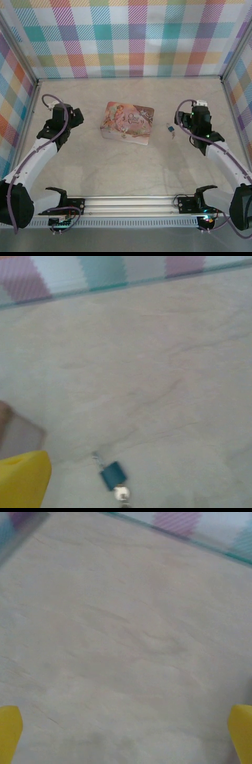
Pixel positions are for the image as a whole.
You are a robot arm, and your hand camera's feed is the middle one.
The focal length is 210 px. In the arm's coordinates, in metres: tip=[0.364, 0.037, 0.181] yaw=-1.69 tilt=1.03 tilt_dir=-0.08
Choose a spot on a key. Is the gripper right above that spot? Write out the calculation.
Key: pixel (121, 494)
Where the gripper would land: (164, 493)
Offset right in the picture ≈ -0.049 m
Offset up in the picture ≈ 0.000 m
Picture right, in the arm's axes = (cos(yaw), sin(yaw)) = (cos(-1.69), sin(-1.69)) = (-0.119, -0.993)
Picture up, in the arm's axes = (-sin(yaw), cos(yaw)) = (0.993, -0.119)
Move = offset right · picture right + offset up · picture up = -0.049 · (-0.119, -0.993) + 0.000 · (0.993, -0.119) = (0.006, 0.049) m
Goal = tip + move = (0.364, 0.037) + (0.006, 0.049) = (0.370, 0.086) m
Length of the move = √(0.006² + 0.049²) = 0.049 m
Lined up (within 0.02 m)? 0.049 ≥ 0.02, so no
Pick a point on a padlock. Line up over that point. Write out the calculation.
Padlock: pixel (113, 475)
Where the gripper would land: (164, 493)
Offset right in the picture ≈ -0.059 m
Offset up in the picture ≈ 0.019 m
Picture right, in the arm's axes = (cos(yaw), sin(yaw)) = (cos(-1.69), sin(-1.69)) = (-0.119, -0.993)
Picture up, in the arm's axes = (-sin(yaw), cos(yaw)) = (0.993, -0.119)
Move = offset right · picture right + offset up · picture up = -0.059 · (-0.119, -0.993) + 0.019 · (0.993, -0.119) = (0.026, 0.056) m
Goal = tip + move = (0.364, 0.037) + (0.026, 0.056) = (0.390, 0.093) m
Length of the move = √(0.026² + 0.056²) = 0.062 m
Already lined up (within 0.02 m)? 0.062 ≥ 0.02, so no
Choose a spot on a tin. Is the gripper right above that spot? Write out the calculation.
Tin: pixel (2, 432)
Where the gripper would land: (164, 493)
Offset right in the picture ≈ -0.158 m
Offset up in the picture ≈ 0.051 m
Picture right, in the arm's axes = (cos(yaw), sin(yaw)) = (cos(-1.69), sin(-1.69)) = (-0.119, -0.993)
Picture up, in the arm's axes = (-sin(yaw), cos(yaw)) = (0.993, -0.119)
Move = offset right · picture right + offset up · picture up = -0.158 · (-0.119, -0.993) + 0.051 · (0.993, -0.119) = (0.069, 0.151) m
Goal = tip + move = (0.364, 0.037) + (0.069, 0.151) = (0.433, 0.188) m
Length of the move = √(0.069² + 0.151²) = 0.166 m
Lined up (within 0.02 m)? 0.166 ≥ 0.02, so no
